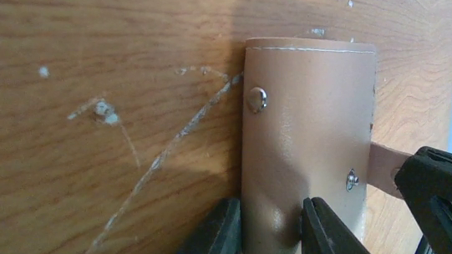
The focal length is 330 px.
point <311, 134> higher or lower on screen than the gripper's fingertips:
higher
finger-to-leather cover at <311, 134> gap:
1 in
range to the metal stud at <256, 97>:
3 in
